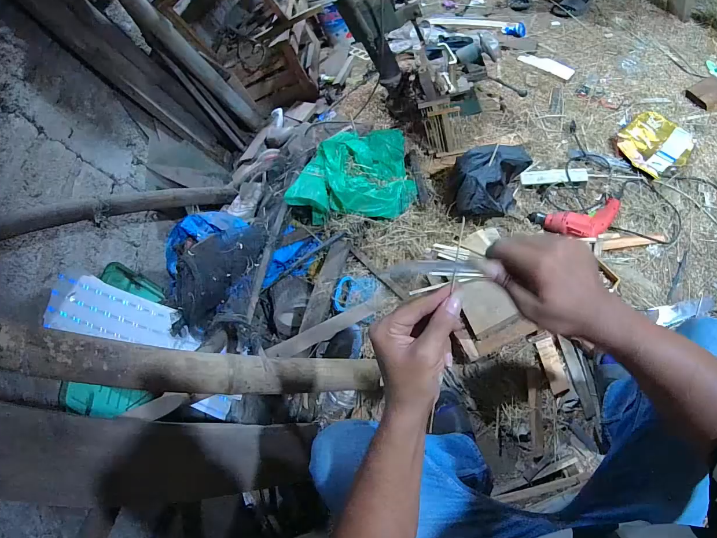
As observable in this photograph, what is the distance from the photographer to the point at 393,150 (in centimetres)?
104.0

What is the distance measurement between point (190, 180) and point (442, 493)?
1415 mm

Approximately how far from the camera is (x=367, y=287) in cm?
99.2

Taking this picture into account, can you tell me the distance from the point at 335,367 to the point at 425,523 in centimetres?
46.8

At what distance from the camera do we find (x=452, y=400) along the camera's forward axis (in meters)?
0.816

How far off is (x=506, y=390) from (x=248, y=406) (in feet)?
2.322

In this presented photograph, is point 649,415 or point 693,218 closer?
point 649,415

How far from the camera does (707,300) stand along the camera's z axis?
586 millimetres

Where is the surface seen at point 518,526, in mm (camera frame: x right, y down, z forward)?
(217, 386, 390)

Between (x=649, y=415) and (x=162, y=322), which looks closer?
(x=649, y=415)

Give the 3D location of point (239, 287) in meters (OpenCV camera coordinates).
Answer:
(-0.323, 0.045, 0.923)

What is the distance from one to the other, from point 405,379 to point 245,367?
461mm

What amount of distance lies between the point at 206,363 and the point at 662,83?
5.492ft

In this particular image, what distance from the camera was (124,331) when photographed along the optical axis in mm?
845

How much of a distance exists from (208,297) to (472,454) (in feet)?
2.491

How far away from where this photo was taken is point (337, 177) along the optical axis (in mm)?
986

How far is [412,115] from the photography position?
3.483 feet

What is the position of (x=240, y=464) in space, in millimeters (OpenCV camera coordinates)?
(-324, 473, 770)

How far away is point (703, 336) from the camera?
0.270 meters

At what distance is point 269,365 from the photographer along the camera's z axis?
70.5 centimetres
